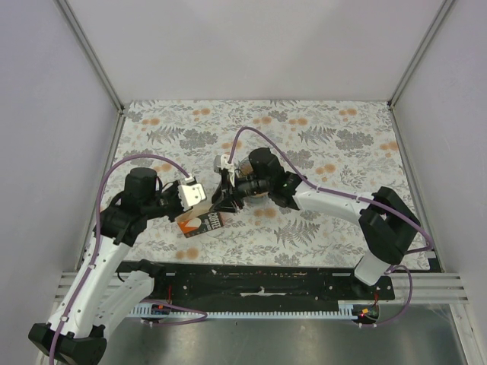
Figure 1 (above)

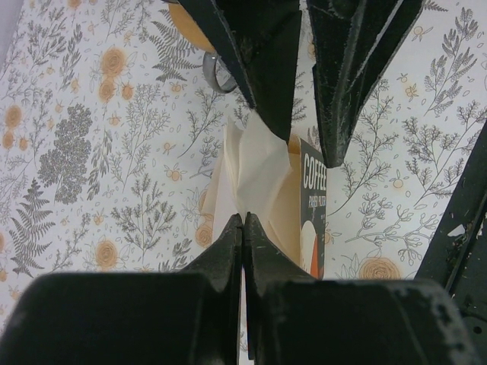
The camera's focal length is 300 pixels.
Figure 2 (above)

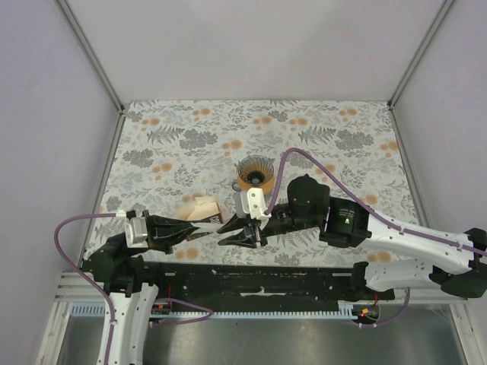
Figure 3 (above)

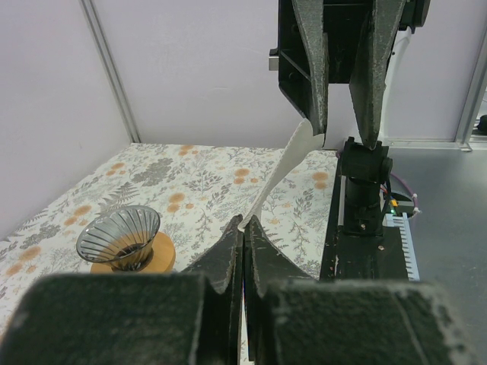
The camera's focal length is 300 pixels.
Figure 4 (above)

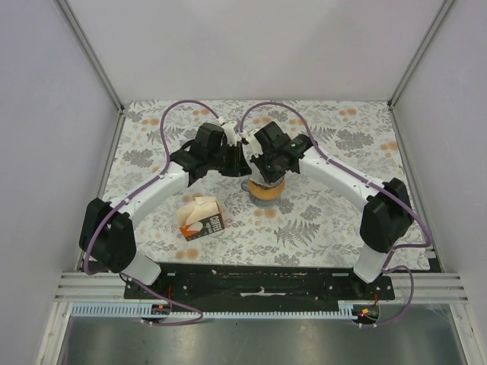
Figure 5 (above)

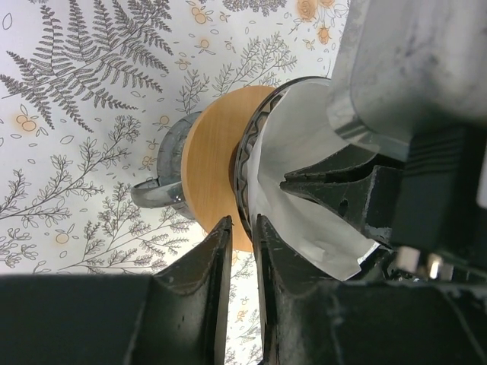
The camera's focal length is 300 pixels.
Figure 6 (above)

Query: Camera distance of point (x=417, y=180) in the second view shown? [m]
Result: 0.297
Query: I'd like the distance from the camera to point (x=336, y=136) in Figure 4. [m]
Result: 0.882
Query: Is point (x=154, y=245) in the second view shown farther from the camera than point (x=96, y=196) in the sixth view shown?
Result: Yes
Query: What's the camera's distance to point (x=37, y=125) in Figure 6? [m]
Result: 0.232
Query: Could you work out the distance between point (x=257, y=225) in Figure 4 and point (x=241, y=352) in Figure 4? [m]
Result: 0.055
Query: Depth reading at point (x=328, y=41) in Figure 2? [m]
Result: 0.097
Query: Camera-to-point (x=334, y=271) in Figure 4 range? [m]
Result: 0.497
